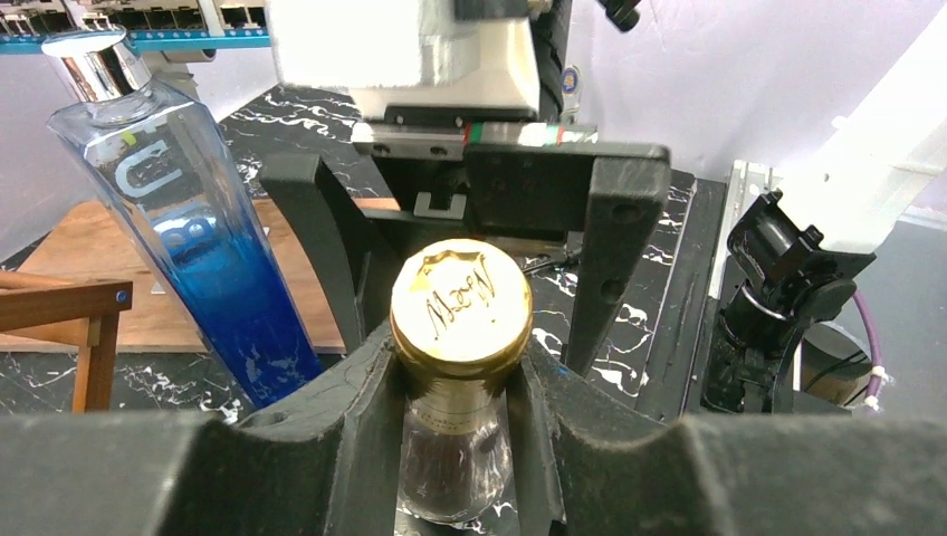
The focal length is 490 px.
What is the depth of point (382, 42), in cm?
9.6
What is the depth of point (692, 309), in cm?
49.3
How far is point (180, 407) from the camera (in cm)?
42.6
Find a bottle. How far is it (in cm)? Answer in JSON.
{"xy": [143, 136], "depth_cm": 21.9}
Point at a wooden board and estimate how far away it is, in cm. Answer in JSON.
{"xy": [87, 251], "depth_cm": 54.8}
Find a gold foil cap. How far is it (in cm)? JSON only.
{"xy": [461, 296], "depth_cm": 10.0}
